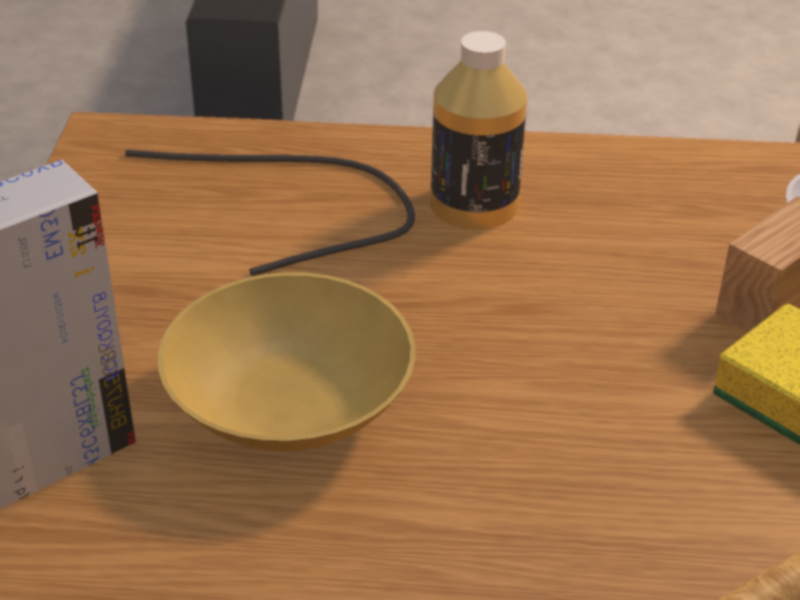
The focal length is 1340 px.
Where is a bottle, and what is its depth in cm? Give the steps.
Pixel: (478, 137)
Edges: (470, 228), (485, 31)
Span in pixels = √((485 - 470)² + (228 - 31)²) = 198 px
Actual span ≈ 14.0 cm
Depth = focal length × actual span / span in pixels = 1340 × 14.0 / 198 = 94.7 cm
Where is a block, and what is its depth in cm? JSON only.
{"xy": [762, 269], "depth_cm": 84.5}
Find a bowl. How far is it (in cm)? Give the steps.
Pixel: (286, 360)
Edges: (158, 361), (414, 361)
Span in pixels = 414 - 158 = 256 px
Actual span ≈ 15.0 cm
Depth = focal length × actual span / span in pixels = 1340 × 15.0 / 256 = 78.5 cm
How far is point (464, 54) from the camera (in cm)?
90.4
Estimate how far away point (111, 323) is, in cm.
73.0
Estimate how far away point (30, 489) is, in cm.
75.4
